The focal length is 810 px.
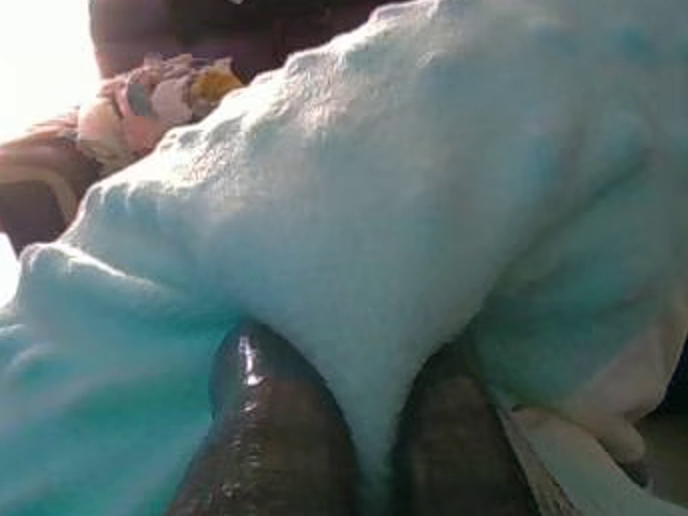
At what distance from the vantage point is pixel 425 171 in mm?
90

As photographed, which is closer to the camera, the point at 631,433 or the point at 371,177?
the point at 371,177

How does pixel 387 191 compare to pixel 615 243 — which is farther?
pixel 615 243

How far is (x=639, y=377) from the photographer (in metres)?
0.126

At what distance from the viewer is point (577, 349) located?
0.393ft

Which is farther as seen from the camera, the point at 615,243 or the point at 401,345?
the point at 615,243

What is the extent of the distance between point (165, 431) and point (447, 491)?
1.73 inches

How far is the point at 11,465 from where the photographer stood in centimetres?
9.7

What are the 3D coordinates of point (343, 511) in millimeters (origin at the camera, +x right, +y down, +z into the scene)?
(0, 19, 61)

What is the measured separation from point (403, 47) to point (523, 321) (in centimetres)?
4.1

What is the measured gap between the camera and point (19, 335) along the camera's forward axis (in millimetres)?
120

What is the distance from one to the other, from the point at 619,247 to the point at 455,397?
0.176ft

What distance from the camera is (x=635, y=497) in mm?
108

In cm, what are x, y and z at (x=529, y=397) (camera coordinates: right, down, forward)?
(2.6, 2.0, 11.8)

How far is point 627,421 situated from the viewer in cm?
12.9

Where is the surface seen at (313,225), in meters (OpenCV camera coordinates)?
(-0.003, -0.003, 0.087)

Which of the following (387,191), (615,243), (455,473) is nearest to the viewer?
(455,473)

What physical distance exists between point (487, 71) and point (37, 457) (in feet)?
0.247

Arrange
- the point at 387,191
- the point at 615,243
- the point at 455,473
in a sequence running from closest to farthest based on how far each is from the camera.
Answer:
the point at 455,473 → the point at 387,191 → the point at 615,243

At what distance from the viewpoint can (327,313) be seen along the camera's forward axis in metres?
0.079

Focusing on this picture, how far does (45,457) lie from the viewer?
0.318 feet

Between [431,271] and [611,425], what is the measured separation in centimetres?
6.0
